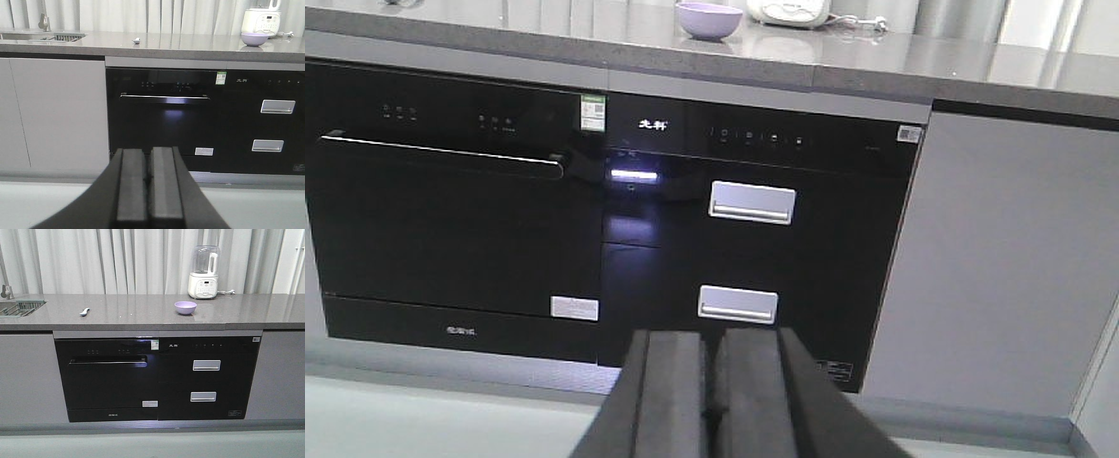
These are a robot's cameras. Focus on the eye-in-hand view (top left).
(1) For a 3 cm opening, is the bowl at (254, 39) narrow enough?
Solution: No.
